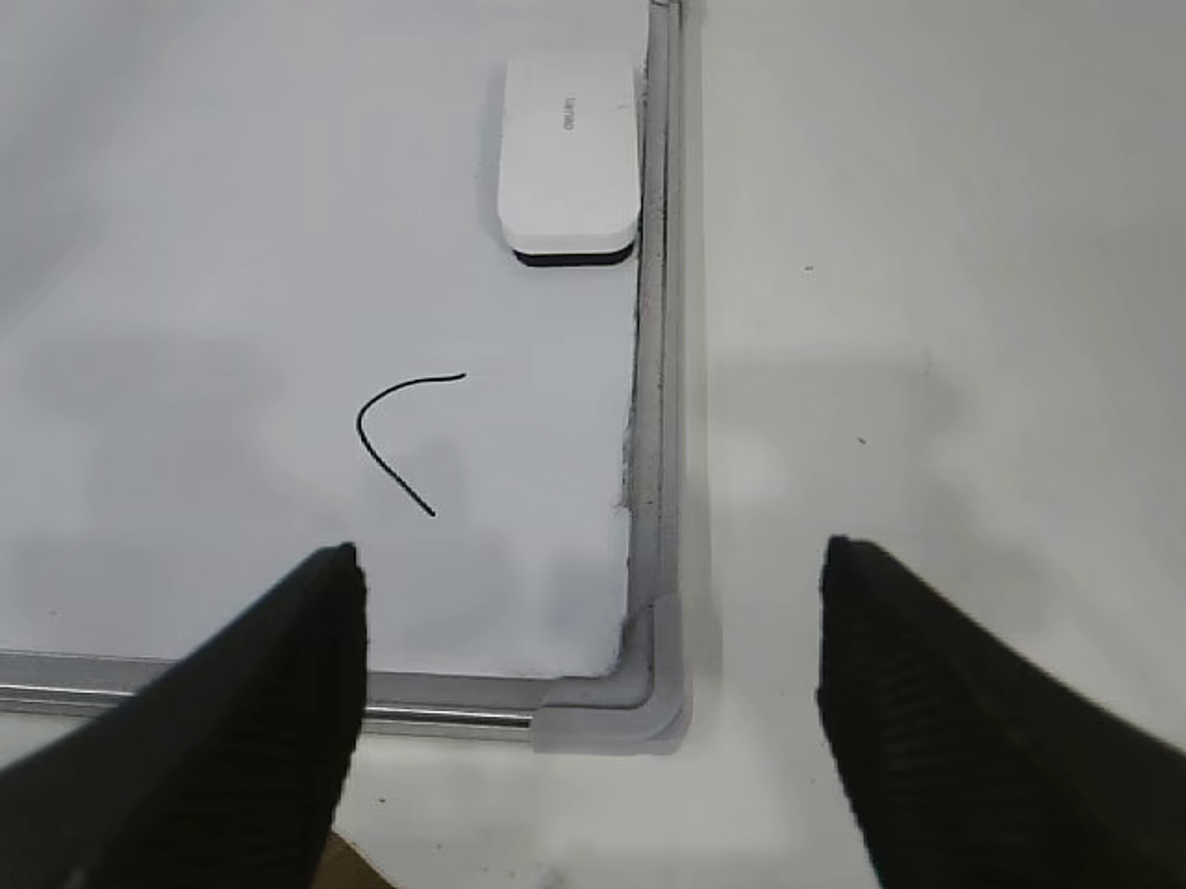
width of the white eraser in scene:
61 mm.
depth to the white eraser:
393 mm.
